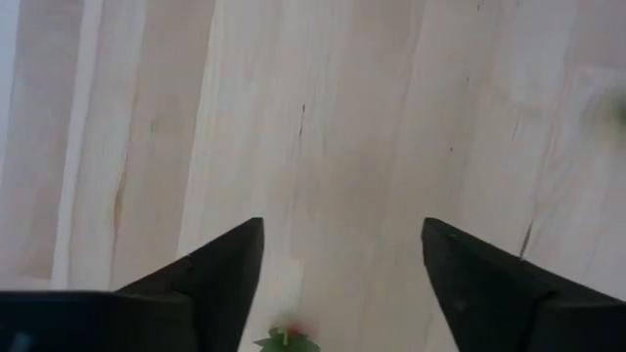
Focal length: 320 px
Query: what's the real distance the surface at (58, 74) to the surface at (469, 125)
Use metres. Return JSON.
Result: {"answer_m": 0.292}
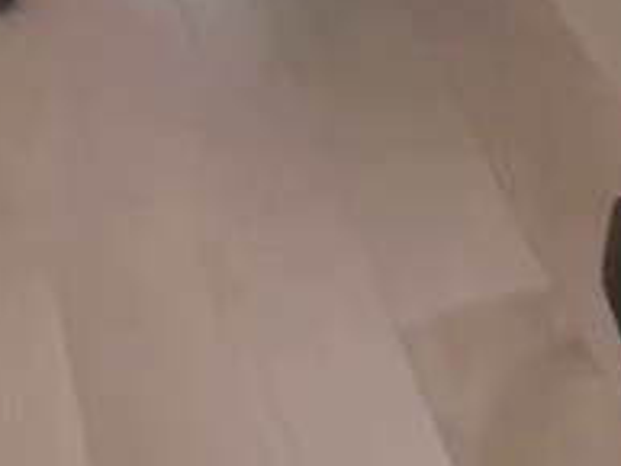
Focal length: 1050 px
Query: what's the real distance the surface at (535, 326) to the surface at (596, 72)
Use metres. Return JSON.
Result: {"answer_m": 0.095}
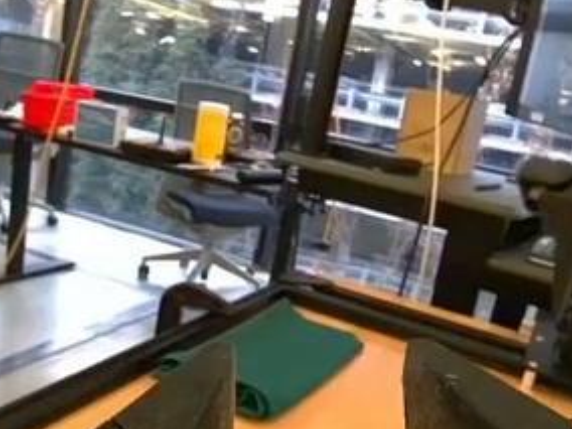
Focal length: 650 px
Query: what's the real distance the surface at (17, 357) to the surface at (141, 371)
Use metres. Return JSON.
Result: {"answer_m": 1.668}
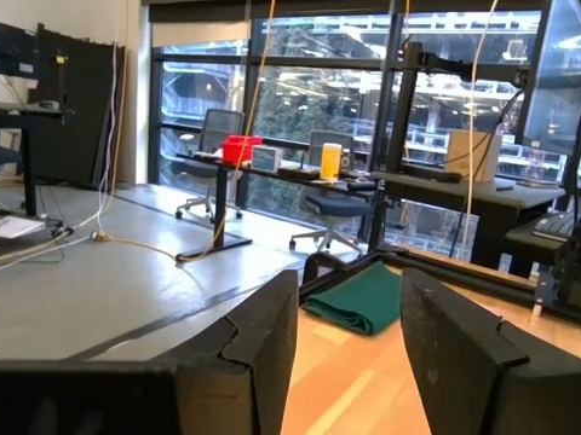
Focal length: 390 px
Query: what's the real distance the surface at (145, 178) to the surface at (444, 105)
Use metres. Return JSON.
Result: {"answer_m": 3.068}
